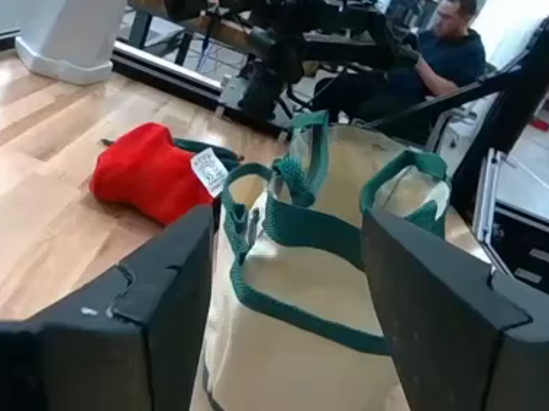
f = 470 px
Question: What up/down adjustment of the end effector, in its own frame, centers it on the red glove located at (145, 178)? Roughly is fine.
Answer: 10 cm down.

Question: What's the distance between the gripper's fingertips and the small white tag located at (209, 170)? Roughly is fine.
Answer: Approximately 28 cm.

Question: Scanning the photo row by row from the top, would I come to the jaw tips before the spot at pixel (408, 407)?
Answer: Yes.

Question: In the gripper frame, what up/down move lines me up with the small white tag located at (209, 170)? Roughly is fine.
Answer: 9 cm down.

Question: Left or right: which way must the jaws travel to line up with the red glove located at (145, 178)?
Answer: Left.

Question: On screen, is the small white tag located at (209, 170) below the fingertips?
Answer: No.

